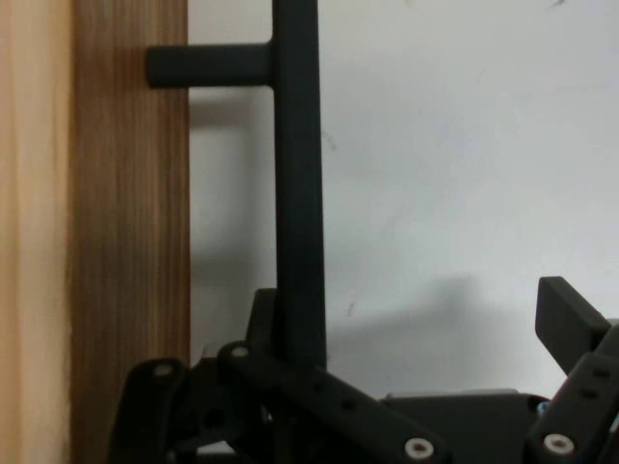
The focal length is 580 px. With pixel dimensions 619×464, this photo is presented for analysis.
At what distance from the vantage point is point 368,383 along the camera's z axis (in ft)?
0.775

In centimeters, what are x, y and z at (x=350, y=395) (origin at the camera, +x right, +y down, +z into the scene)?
(0.8, 3.1, 10.9)

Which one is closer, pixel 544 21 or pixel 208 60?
pixel 208 60

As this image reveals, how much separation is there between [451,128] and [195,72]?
11.6 centimetres

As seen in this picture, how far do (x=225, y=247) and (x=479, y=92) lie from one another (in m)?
0.124

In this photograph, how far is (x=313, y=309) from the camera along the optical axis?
15.6cm

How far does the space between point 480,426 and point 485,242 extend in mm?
141

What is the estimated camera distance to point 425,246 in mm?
241

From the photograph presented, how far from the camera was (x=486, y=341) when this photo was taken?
235 millimetres

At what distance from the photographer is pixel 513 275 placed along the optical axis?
0.779ft

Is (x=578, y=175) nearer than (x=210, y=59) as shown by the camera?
No

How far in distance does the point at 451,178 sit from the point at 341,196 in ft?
0.150

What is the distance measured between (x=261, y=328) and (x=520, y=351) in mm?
129

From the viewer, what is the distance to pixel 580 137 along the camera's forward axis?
0.242 m

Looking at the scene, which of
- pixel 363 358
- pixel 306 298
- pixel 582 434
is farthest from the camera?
pixel 363 358

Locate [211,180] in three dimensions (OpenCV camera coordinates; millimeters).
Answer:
(-42, -22, 248)

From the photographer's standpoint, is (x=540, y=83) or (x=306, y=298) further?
(x=540, y=83)

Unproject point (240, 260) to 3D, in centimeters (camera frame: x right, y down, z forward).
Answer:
(-2.9, 1.2, 24.4)

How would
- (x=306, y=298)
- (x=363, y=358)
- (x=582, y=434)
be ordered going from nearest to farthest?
(x=582, y=434) → (x=306, y=298) → (x=363, y=358)

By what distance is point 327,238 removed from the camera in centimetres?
24.3

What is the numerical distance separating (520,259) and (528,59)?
0.084m

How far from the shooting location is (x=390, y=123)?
0.247 metres

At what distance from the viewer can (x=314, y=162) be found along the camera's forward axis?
0.528 feet
